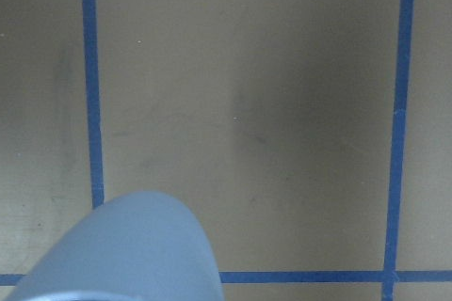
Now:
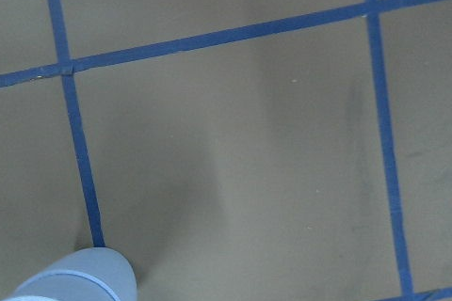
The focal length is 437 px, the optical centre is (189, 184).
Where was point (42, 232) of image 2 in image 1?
out of view
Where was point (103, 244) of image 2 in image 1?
out of view
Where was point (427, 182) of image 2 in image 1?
[131, 164]
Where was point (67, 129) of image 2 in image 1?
out of view
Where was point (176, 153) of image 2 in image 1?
out of view
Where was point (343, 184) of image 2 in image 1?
[45, 152]
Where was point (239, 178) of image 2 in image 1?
out of view
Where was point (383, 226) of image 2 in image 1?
[83, 201]
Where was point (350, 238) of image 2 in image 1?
[49, 208]
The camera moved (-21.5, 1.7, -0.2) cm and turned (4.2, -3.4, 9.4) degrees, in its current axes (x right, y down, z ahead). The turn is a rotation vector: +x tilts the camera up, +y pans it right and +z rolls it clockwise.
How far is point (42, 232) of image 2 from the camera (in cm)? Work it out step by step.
In image 1: out of view, so can't triangulate
Depth ≈ 36.3 cm
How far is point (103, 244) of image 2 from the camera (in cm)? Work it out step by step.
In image 1: out of view, so can't triangulate
Depth ≈ 36.2 cm
